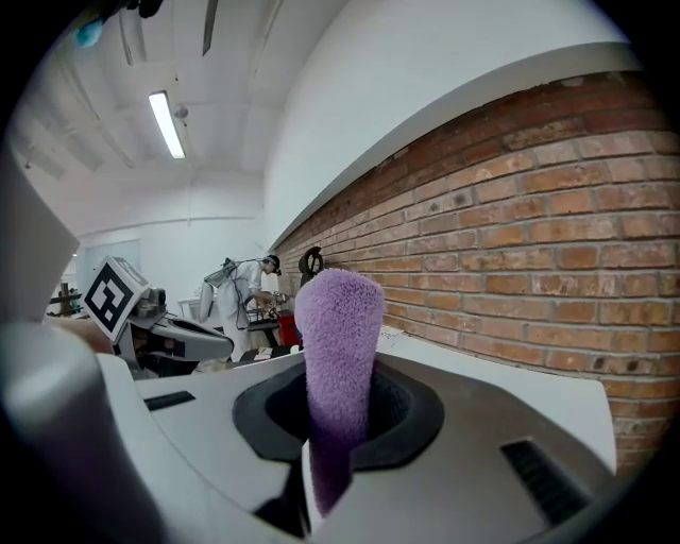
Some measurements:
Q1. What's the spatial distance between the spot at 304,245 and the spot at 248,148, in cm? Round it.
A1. The distance is about 236 cm.

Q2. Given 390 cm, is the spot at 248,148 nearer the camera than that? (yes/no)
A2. Yes

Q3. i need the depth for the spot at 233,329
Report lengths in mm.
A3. Around 1346 mm.

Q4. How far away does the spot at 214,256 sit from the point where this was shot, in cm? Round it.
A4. Looks like 248 cm.

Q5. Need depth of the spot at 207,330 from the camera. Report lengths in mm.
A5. 181 mm.

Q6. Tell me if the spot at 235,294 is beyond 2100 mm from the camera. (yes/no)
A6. No

